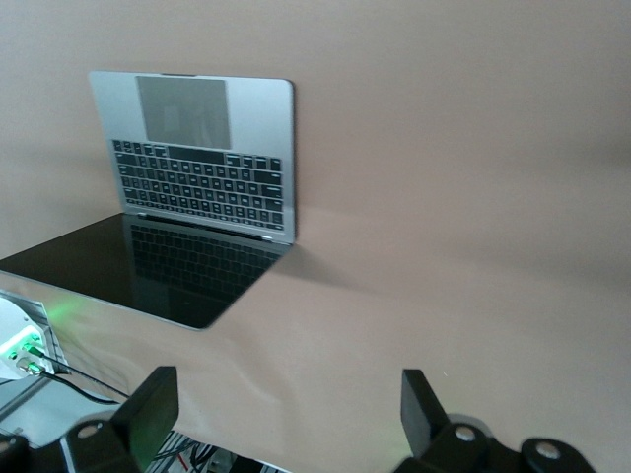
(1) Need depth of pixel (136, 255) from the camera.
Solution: The depth of pixel (136, 255) is 487 mm.
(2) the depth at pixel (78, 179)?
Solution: The estimated depth of pixel (78, 179) from the camera is 626 mm.
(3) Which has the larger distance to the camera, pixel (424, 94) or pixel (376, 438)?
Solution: Given pixel (424, 94) and pixel (376, 438), the farther one from the lens is pixel (376, 438).
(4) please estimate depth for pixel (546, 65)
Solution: From the viewpoint of this photo, pixel (546, 65) is 348 mm away.
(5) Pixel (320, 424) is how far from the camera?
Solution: Seen from the camera, pixel (320, 424) lies at a depth of 685 mm.
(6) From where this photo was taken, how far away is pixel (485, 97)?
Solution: Pixel (485, 97) sits 376 mm from the camera.
